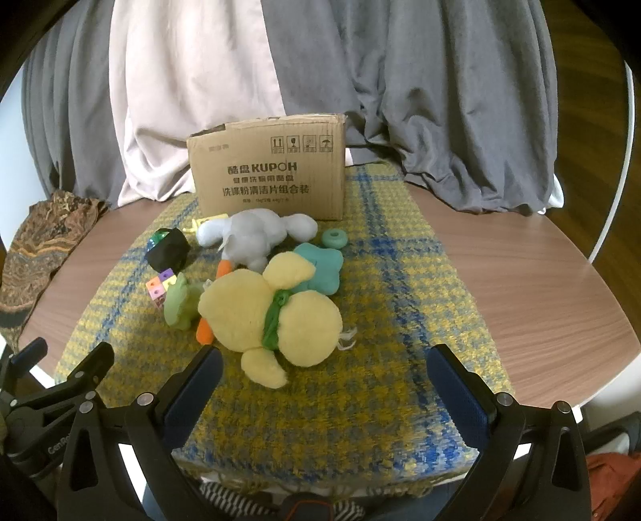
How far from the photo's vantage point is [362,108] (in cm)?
46.3

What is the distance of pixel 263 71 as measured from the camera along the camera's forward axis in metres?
0.433

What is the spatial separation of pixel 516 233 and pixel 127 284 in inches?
26.05

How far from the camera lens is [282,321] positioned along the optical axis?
6.98 inches

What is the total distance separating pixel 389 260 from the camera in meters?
0.295

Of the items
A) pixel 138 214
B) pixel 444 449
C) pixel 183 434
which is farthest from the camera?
pixel 138 214

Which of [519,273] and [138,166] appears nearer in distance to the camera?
[519,273]

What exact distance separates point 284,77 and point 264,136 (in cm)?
32.9

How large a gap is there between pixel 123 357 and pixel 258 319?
6.81 inches

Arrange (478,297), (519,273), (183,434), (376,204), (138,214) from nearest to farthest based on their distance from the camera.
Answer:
(183,434), (478,297), (519,273), (376,204), (138,214)

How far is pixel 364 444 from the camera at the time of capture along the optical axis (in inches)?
5.68

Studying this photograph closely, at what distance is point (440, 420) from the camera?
0.151 meters

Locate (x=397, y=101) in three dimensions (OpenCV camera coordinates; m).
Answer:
(0.145, -0.344, 0.390)

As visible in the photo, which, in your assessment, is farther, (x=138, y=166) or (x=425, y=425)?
(x=138, y=166)

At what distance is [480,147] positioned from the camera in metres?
0.352

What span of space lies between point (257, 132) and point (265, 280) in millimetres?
208

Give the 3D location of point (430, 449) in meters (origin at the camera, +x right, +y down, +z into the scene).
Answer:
(0.076, 0.126, 0.135)

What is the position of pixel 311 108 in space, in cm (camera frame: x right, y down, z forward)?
(-3.1, -38.7, 48.3)

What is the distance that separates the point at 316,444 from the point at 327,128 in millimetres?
326

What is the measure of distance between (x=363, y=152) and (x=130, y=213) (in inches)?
24.77

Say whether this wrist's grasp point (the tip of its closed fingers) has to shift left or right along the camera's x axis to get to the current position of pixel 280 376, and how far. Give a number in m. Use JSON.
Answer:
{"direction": "left", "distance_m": 0.034}

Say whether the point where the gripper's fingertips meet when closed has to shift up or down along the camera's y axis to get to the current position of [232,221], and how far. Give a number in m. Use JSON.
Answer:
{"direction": "up", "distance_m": 0.095}

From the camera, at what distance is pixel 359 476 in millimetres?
126

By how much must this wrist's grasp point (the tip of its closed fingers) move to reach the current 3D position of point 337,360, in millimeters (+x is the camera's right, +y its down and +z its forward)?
(10, 34, 68)

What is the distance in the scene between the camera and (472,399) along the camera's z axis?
0.063 m

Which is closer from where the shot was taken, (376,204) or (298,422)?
(298,422)

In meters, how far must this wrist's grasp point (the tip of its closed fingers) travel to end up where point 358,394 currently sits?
0.076
